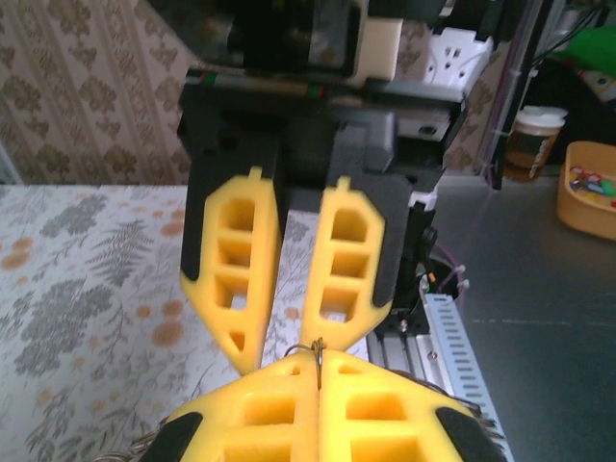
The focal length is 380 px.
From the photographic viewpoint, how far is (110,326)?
19.28 inches

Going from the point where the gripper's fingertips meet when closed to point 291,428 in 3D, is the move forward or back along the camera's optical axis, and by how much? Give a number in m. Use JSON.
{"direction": "back", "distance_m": 0.034}

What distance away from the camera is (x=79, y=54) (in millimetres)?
650

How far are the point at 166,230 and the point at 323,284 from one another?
586 mm

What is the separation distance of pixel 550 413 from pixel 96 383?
1.686 ft

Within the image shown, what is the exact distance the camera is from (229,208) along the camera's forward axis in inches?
4.68

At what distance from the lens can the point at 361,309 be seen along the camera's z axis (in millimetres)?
112

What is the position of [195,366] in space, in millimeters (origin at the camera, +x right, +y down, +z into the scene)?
(-139, 162, 449)

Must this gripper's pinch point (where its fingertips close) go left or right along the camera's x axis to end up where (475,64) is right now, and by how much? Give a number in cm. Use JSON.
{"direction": "right", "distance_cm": 17.4}

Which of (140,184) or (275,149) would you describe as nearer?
(275,149)

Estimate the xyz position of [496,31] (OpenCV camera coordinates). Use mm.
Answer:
(193, -210, 388)

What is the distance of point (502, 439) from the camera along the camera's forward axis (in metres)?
0.387

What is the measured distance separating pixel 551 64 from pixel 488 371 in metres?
1.100

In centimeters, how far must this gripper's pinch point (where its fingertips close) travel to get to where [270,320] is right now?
42.1

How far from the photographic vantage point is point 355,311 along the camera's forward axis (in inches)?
4.43

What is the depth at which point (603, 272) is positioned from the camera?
57.6 cm

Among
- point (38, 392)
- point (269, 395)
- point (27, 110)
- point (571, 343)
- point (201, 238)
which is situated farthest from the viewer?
point (27, 110)

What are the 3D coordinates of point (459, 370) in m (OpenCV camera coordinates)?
(0.178, 0.167, 0.448)

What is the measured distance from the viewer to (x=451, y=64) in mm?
403

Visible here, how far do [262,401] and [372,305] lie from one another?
0.050 m

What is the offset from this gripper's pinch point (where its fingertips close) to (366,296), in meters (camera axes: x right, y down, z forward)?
(0.015, -0.015, 0.019)

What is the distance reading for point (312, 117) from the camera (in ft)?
0.388

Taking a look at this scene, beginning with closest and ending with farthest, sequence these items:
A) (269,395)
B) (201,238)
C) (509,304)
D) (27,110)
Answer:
(269,395), (201,238), (509,304), (27,110)

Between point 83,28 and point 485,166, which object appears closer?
point 83,28

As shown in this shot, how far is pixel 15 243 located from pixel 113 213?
15.3 centimetres

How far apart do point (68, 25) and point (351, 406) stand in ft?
2.577

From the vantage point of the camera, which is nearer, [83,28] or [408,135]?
[408,135]
